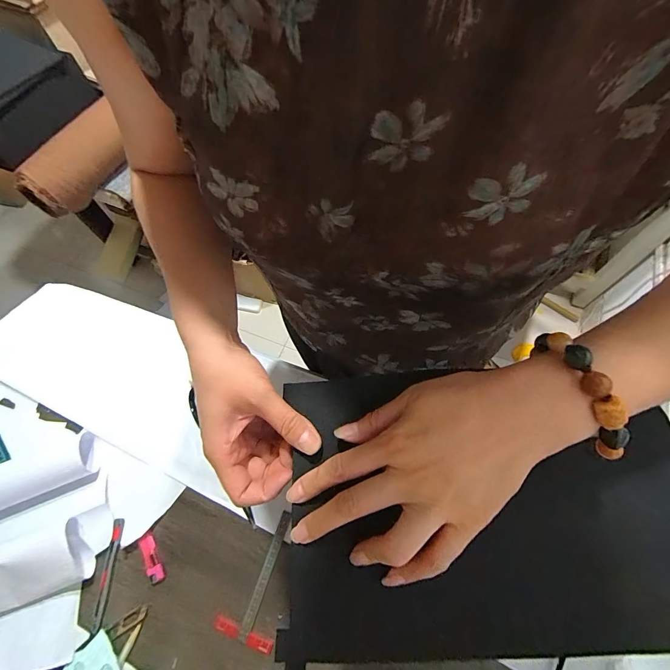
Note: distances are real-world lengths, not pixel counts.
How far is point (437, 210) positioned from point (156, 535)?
0.61 meters

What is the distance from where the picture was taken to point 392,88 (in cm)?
14.9

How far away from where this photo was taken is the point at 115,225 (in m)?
1.44

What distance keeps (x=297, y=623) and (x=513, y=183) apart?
1.948ft

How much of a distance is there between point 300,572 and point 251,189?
54.0 centimetres

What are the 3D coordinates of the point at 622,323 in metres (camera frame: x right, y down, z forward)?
(0.189, -0.007, 0.226)

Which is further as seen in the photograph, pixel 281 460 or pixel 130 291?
pixel 130 291

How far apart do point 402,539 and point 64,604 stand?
1.936ft

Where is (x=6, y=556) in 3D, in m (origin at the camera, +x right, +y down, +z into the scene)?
(-0.469, 0.316, 0.492)

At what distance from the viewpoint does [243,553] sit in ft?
1.74

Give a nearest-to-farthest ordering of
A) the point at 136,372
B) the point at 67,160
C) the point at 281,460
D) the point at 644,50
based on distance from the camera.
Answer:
1. the point at 644,50
2. the point at 281,460
3. the point at 67,160
4. the point at 136,372

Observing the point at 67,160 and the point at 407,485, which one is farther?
the point at 67,160

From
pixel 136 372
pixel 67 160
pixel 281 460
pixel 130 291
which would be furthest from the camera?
pixel 130 291

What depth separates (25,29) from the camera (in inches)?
40.44

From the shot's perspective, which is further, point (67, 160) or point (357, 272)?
point (67, 160)

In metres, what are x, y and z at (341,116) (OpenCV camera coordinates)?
(0.003, -0.100, 0.157)

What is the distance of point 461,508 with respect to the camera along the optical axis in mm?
203

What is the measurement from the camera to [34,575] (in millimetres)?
494

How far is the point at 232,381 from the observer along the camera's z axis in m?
0.26

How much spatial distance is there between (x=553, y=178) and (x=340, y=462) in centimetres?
20.3

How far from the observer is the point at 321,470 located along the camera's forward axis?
23.9cm

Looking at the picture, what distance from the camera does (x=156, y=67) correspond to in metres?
0.18

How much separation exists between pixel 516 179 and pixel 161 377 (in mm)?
1015
